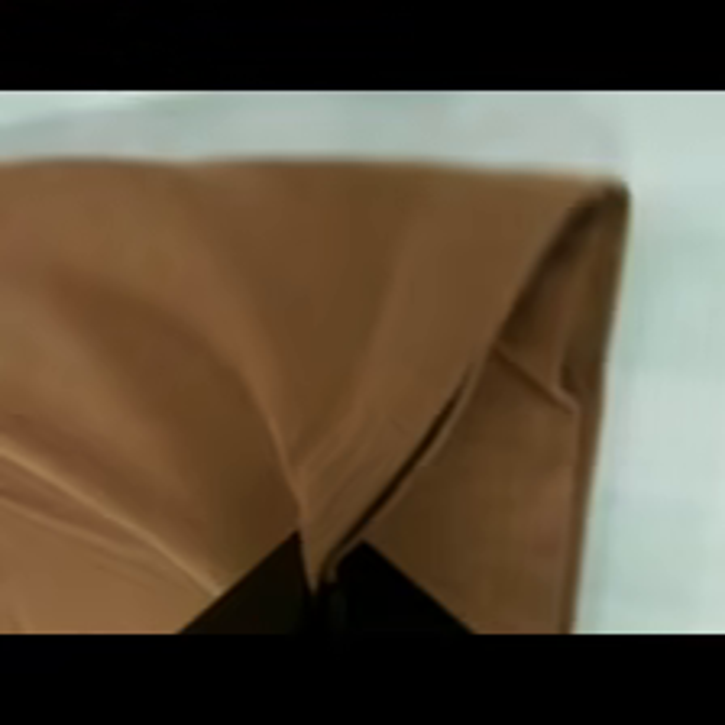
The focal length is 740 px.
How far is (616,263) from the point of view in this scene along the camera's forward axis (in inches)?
8.06

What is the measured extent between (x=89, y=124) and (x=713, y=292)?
0.224m

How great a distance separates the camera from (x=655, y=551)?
0.770ft

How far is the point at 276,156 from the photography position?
246mm

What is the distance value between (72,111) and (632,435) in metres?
0.233

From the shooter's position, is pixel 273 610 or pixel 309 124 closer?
pixel 273 610

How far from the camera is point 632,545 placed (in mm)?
238

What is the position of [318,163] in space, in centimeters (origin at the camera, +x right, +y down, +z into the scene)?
(0.1, -7.7, 23.9)

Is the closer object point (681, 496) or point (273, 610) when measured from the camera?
point (273, 610)

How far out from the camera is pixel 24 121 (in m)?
0.300

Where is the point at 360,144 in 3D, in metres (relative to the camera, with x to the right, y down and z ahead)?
(0.014, -0.080, 0.230)

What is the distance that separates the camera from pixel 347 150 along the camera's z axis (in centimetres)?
23.3

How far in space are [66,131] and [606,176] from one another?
20.4cm

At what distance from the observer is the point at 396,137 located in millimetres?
224

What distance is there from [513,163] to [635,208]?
3.5cm

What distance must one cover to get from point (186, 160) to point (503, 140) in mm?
115

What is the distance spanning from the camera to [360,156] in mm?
232

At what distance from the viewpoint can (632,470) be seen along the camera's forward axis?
0.228m

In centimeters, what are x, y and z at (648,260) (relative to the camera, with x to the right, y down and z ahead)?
(9.0, -3.8, 20.1)

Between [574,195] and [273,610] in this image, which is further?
[574,195]
